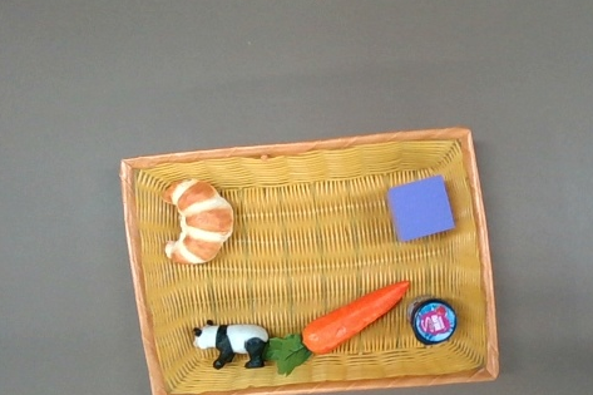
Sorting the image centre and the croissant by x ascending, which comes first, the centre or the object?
the object
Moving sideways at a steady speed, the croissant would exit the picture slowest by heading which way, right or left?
right
